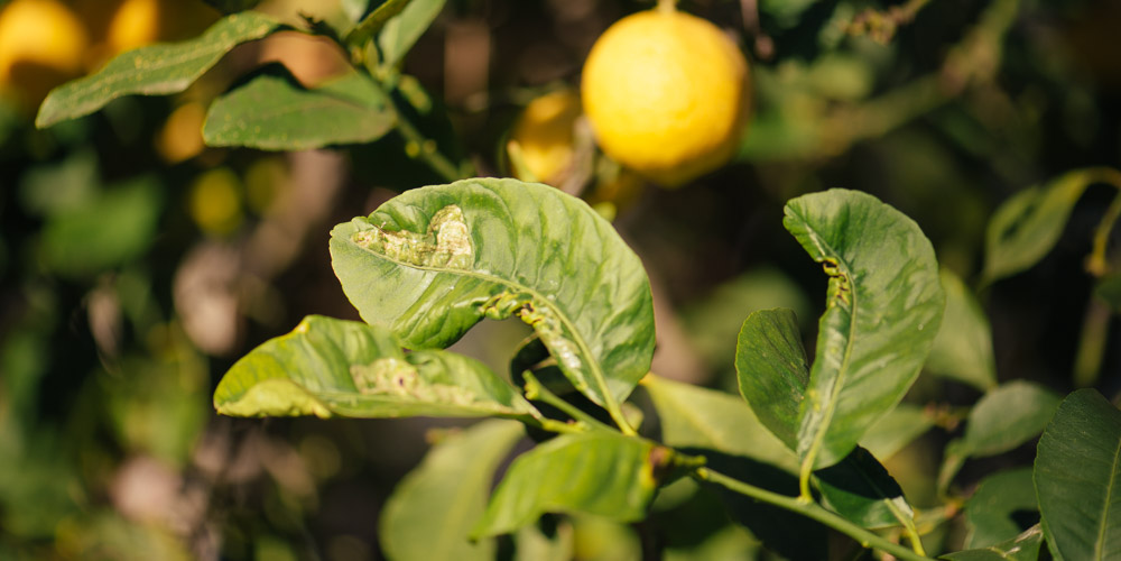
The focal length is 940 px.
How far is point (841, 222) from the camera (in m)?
0.229
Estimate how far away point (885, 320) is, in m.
0.229
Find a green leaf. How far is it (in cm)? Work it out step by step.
Pixel: (503, 275)
Opposite edges: (333, 230), (651, 318)
Size in pixels = sqrt((651 - 333)**2 + (318 - 230)**2) = 330 px
Real size ~ 8.0 cm
Depth = focal length * real size / size in pixels = 940 * 8.0 / 330 = 22.8 cm
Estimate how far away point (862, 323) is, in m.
0.229
